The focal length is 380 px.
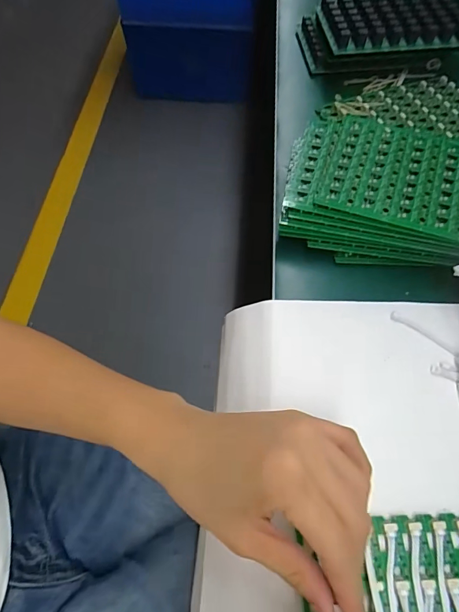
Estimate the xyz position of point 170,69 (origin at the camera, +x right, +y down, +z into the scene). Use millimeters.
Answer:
(-249, -1003, 1619)

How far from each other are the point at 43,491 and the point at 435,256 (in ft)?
1.422

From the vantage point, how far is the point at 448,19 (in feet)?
1.424

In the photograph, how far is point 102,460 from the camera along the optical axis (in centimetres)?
40.7

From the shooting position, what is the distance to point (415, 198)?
32.6 centimetres

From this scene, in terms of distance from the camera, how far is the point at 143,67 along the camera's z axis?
1.687 metres

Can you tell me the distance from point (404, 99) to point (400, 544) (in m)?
0.467

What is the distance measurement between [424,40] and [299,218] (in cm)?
30.3

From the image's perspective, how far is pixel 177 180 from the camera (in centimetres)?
201.9

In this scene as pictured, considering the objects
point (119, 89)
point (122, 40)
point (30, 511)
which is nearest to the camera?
point (30, 511)

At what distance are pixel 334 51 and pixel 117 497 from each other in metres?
0.554

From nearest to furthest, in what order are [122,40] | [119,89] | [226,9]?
1. [226,9]
2. [122,40]
3. [119,89]

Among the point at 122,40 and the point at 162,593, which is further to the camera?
the point at 122,40

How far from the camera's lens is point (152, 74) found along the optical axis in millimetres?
1693

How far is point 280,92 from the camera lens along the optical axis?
48.2cm

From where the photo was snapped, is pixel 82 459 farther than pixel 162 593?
Yes

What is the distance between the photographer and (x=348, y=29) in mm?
443

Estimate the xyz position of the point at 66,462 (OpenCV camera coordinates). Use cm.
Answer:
(-17.4, 16.6, 39.7)

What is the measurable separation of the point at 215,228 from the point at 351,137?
1603 millimetres

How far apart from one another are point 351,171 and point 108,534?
0.415 metres

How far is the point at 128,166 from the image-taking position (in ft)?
6.741

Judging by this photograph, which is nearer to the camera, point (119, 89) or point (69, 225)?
point (119, 89)

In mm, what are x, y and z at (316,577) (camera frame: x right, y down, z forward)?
(44, 138, 188)
